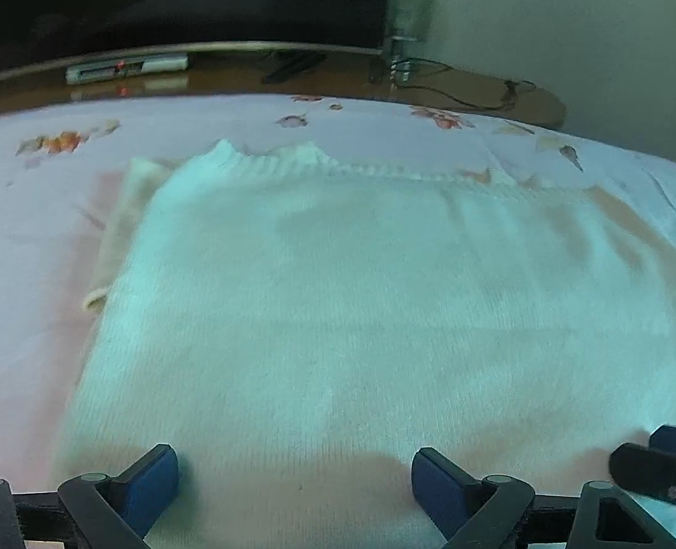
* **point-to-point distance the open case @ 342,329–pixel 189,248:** No open case visible.
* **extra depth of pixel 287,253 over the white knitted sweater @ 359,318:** 32mm.
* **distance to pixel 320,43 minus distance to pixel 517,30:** -191mm.
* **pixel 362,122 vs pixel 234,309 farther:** Pixel 362,122.
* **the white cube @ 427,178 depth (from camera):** White cube not found.
